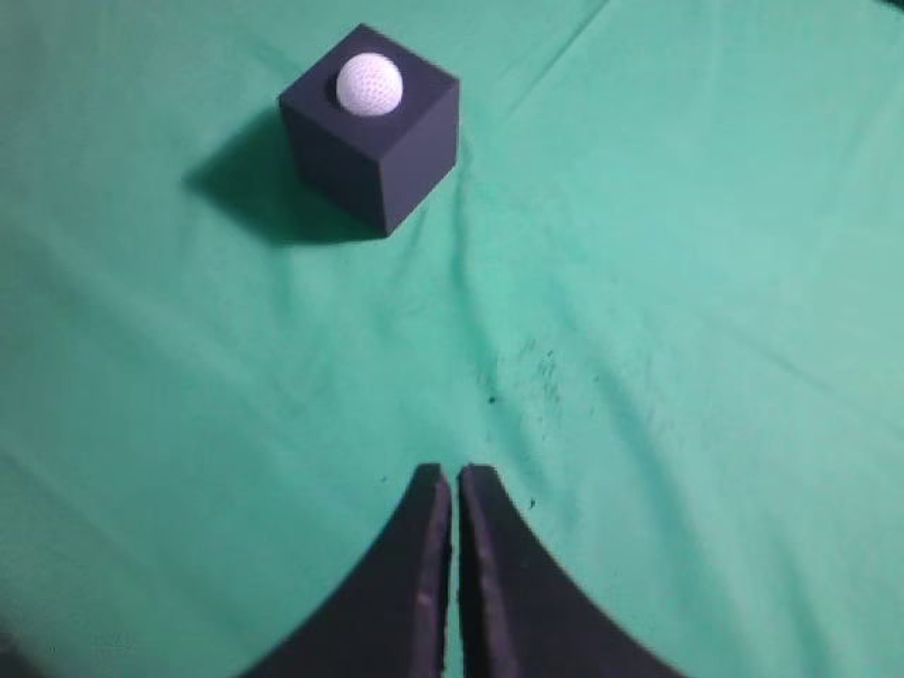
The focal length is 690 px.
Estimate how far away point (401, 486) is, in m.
0.394
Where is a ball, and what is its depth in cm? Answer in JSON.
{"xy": [369, 85], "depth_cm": 41.0}
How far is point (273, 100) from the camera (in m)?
0.529
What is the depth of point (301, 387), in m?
0.420
